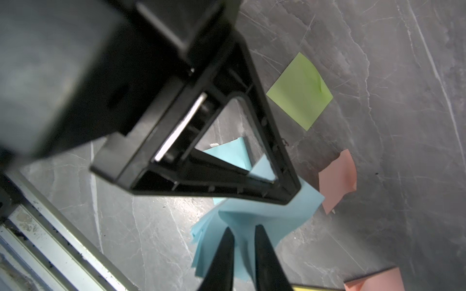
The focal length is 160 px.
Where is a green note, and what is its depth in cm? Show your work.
Pixel: (300, 92)
Edge pixels: (282, 73), (324, 109)
Size in pixels = sqrt((324 - 282)**2 + (109 - 73)**2) = 55 px
Physical size ~ 7.5 cm
Distance from the camera = focal length * physical size / size in pixels = 160 * 7.5 / 55 = 21.8 cm
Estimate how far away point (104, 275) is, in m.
0.21
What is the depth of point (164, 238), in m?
0.21
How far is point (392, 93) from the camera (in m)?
0.23
